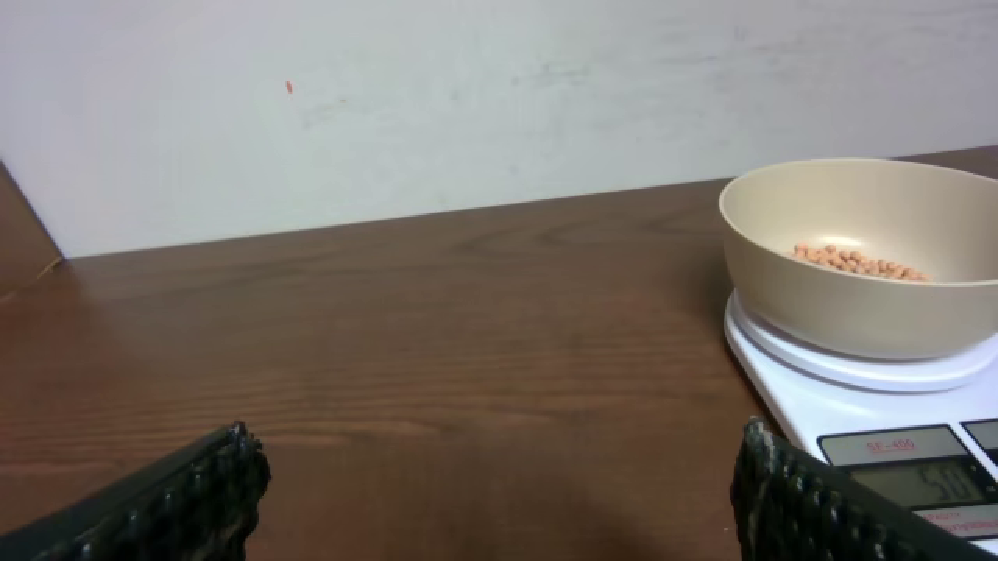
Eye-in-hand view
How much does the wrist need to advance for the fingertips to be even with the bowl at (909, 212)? 9.8 inches
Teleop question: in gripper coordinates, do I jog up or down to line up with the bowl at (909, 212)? down
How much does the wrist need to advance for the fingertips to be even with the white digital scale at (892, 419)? 5.1 inches
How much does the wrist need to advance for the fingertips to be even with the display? 3.8 inches
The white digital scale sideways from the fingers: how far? right: 7.9 inches
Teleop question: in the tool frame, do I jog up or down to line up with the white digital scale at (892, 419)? down
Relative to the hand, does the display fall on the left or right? right
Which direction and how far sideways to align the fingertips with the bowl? right: 10.6 inches
